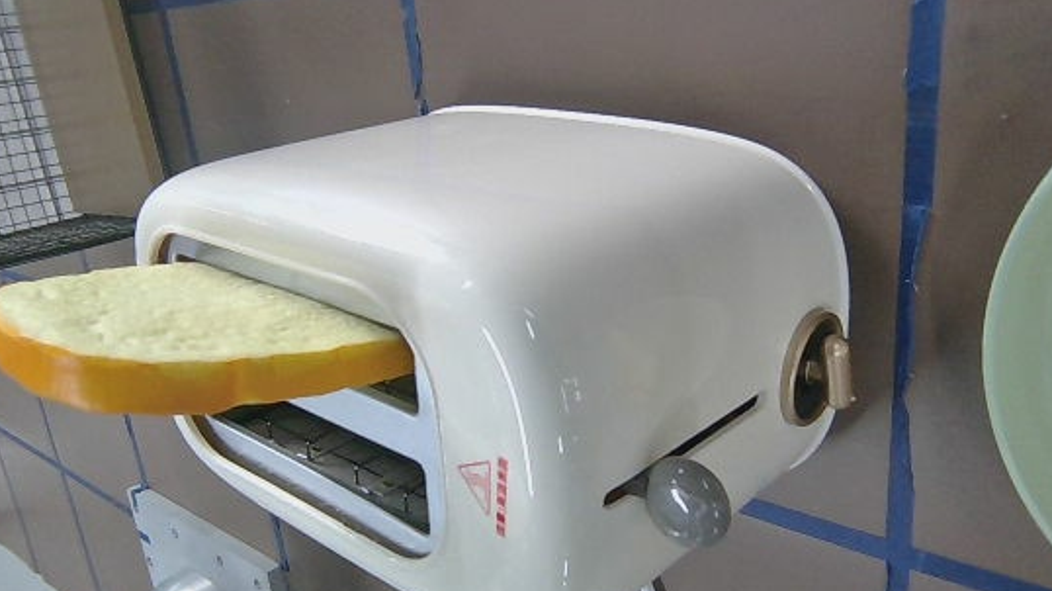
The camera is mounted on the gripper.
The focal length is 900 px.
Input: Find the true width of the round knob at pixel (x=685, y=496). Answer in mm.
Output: 22mm
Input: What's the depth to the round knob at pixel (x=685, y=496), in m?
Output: 0.222m
